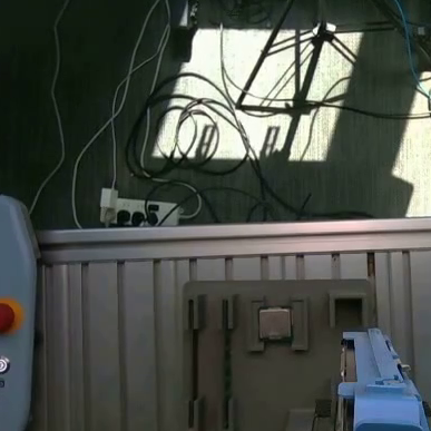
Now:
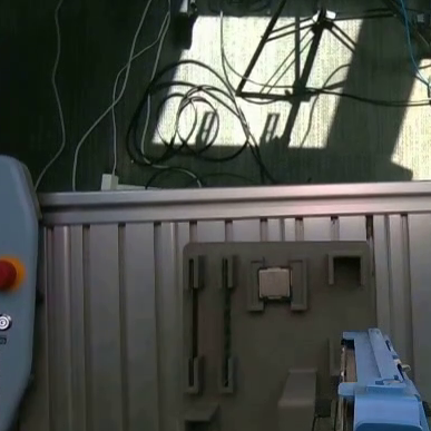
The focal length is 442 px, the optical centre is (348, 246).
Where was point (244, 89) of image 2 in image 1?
[244, 102]
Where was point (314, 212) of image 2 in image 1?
[315, 249]
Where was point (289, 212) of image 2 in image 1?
[289, 249]
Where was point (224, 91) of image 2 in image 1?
[224, 104]
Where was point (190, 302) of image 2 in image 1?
[191, 342]
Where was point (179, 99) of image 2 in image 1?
[179, 112]
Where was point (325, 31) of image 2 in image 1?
[326, 44]
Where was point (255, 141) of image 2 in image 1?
[255, 155]
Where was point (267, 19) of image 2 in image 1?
[268, 32]
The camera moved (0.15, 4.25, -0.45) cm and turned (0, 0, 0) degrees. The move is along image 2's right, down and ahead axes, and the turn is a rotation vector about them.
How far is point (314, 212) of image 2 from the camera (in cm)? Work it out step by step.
Match in image 1: (315, 249)
Lens distortion: small
Without the rotation = (315, 249) rotated by (0, 0, 0) degrees = (315, 249)
Disparity in y = 249 - 212 = 37 px
Pixels from centre = 249 - 246 = 3 px
Depth = (focal length · move down - pixels from centre · move ahead) / disparity = (442 · 4.25 - 3 · (-0.45)) / 37 = (1878.5 - (-1.35)) / 37 = 1879.85 / 37 = 50.8 cm
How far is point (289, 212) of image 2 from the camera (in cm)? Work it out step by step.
Match in image 1: (289, 249)
Lens distortion: small
Without the rotation = (289, 249) rotated by (0, 0, 0) degrees = (289, 249)
Disparity in y = 249 - 212 = 37 px
Pixels from centre = 249 - 246 = 3 px
Depth = (focal length · move down - pixels from centre · move ahead) / disparity = (442 · 4.25 - 3 · (-0.45)) / 37 = (1878.5 - (-1.35)) / 37 = 1879.85 / 37 = 50.8 cm
